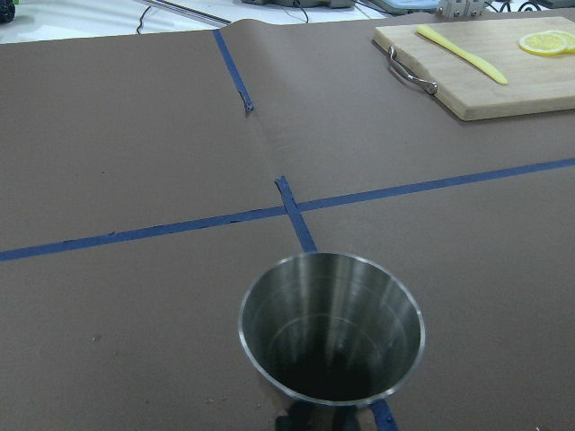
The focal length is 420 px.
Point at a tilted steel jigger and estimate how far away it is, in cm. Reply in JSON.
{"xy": [331, 326], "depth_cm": 21.0}
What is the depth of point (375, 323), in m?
0.20
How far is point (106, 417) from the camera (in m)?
0.21
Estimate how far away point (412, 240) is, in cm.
31.1
